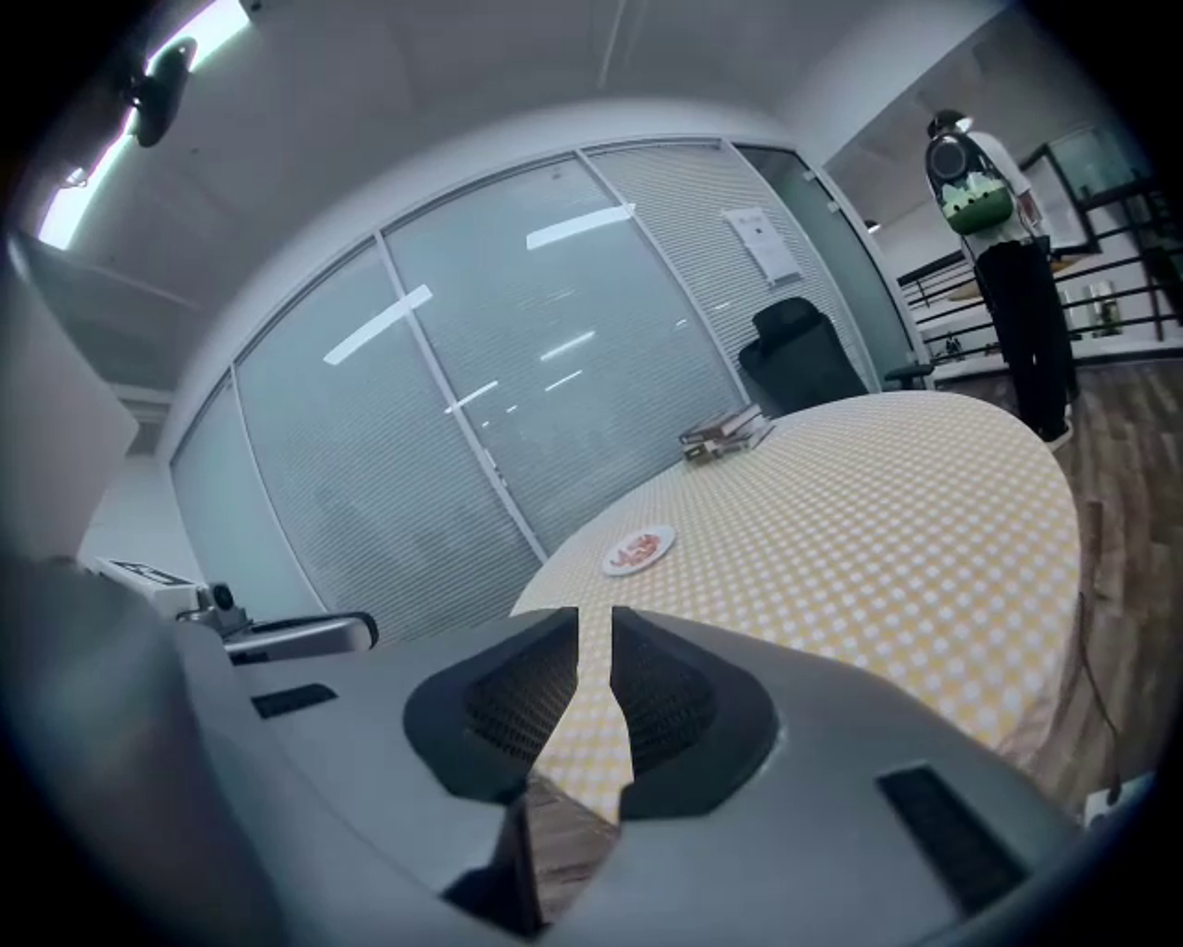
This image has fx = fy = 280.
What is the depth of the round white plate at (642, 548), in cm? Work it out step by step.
Physical span ≈ 15.2 cm
Opposite edges: (605, 572), (672, 527)
Apparent span = sqrt((672 - 605)^2 + (572 - 527)^2) = 81 px
Depth = focal length * physical span / apparent span = 280 * 15.2 / 81 = 52.5 cm
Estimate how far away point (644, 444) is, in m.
1.10
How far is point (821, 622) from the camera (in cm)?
18.1
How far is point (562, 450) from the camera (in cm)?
105.9
